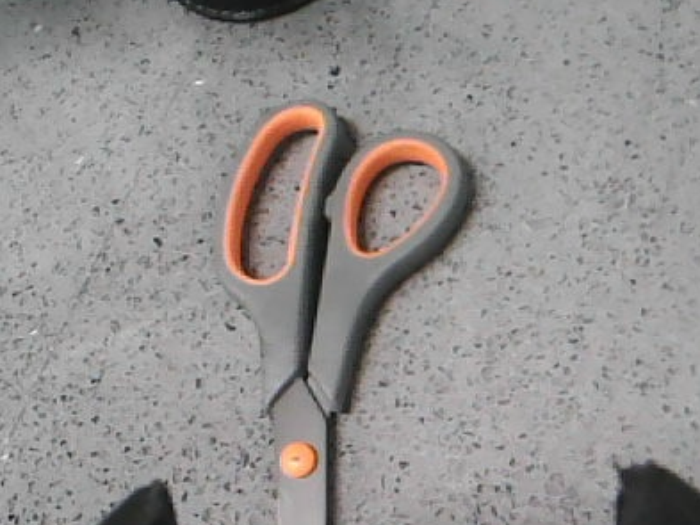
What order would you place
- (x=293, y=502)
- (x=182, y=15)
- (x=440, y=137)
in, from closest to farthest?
(x=293, y=502) → (x=440, y=137) → (x=182, y=15)

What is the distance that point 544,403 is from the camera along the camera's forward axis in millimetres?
237

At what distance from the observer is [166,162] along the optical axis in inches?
12.29

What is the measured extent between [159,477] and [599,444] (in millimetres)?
125

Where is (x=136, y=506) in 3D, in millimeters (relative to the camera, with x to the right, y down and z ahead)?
(-25, 29, 105)

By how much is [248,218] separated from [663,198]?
132mm

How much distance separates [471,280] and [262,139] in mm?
85

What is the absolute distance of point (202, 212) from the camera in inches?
11.71

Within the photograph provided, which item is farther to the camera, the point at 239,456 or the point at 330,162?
the point at 330,162

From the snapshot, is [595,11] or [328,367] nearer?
[328,367]

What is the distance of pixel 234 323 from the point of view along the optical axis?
27.3 cm

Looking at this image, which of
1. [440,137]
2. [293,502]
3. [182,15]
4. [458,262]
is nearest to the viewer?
[293,502]

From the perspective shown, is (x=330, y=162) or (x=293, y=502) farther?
(x=330, y=162)

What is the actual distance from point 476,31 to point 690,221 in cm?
10.5

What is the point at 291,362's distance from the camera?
0.251 m

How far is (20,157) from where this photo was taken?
0.329m

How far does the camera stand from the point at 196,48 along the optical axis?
0.337 meters

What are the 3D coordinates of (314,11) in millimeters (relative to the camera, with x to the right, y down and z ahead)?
(-13, -94, 334)

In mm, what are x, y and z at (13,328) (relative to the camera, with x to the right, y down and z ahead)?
(-109, 22, 291)

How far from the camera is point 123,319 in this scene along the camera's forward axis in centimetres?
28.3

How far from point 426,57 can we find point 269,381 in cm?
13.1

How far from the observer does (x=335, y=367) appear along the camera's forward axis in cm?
24.7

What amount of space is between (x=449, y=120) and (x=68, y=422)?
0.155 meters
